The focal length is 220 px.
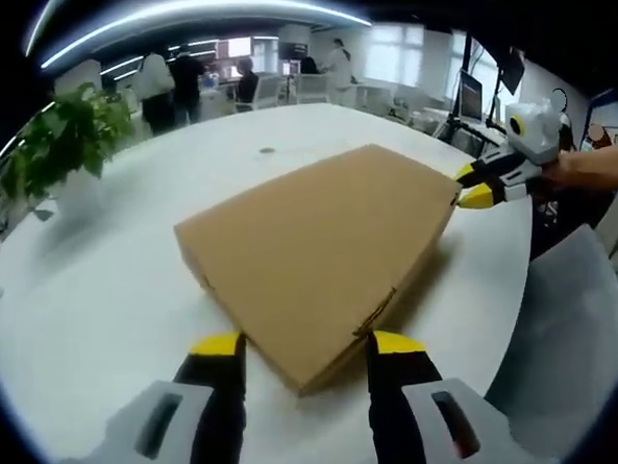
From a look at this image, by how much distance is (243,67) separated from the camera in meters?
2.042

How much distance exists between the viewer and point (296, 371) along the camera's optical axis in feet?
0.275

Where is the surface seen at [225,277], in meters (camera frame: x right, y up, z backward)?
(-0.049, -0.027, -0.120)

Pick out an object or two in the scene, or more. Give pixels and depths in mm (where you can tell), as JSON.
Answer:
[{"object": "plant", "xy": [66, 140]}, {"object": "small round port", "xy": [267, 150], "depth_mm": 516}, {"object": "flat brown cardboard shoe box", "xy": [316, 254], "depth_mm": 134}, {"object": "white round table", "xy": [102, 301]}, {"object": "grey chair", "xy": [566, 333]}]

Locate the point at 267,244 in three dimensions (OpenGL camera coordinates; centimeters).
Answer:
(-2.6, -0.8, -13.8)

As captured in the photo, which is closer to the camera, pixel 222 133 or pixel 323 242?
pixel 323 242

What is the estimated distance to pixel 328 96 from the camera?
3.198 metres

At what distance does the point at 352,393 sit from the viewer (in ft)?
0.478

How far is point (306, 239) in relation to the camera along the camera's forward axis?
0.468 feet

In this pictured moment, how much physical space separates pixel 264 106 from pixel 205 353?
2.816 meters

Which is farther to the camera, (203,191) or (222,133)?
(222,133)

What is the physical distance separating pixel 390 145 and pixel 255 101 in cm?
221.6

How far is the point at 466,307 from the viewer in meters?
0.203

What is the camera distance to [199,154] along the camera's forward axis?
1.684 feet

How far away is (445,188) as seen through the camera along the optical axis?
220 millimetres

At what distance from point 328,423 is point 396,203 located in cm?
19.6

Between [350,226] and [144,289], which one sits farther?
[144,289]

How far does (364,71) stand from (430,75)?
1.688m
